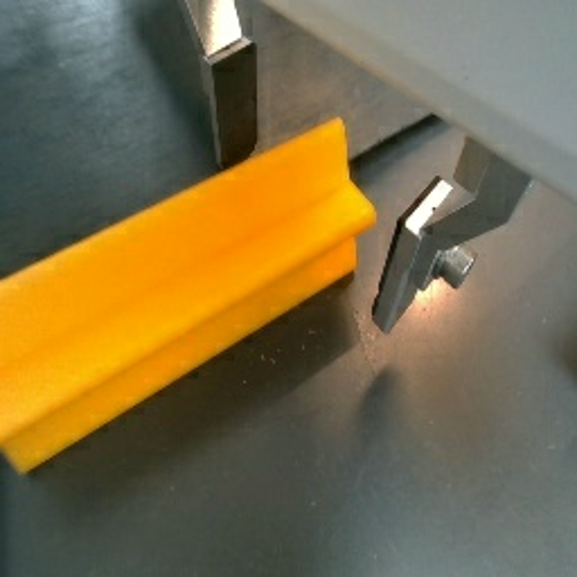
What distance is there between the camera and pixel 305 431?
0.431 feet

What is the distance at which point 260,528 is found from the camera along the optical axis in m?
0.12

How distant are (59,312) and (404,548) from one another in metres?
0.12

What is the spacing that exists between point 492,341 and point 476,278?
1.05 inches

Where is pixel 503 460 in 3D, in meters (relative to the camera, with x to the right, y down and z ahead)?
(0.077, 0.044, 0.121)

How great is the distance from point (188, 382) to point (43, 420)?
0.164 feet

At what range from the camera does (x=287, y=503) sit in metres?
0.12

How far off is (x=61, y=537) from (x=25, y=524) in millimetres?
15

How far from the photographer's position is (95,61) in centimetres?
15.7

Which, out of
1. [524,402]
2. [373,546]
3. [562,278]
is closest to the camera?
[373,546]

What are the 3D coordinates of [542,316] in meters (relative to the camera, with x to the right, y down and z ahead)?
(0.112, 0.008, 0.150)

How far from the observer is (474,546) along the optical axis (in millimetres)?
109

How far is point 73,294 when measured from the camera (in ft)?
0.38

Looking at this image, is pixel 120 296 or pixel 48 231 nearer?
pixel 120 296

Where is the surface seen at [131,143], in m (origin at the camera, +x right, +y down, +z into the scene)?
(-0.069, -0.051, 0.161)

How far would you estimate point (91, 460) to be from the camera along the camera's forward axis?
0.428 feet

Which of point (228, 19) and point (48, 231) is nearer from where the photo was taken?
point (228, 19)

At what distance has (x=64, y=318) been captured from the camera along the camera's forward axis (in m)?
0.12

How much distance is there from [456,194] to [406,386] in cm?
6.2

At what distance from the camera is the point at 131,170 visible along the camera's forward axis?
0.529ft

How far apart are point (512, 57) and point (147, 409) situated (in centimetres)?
13.9

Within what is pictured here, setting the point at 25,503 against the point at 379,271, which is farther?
the point at 379,271

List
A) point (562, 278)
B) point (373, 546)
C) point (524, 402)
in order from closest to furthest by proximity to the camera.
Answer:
1. point (373, 546)
2. point (524, 402)
3. point (562, 278)
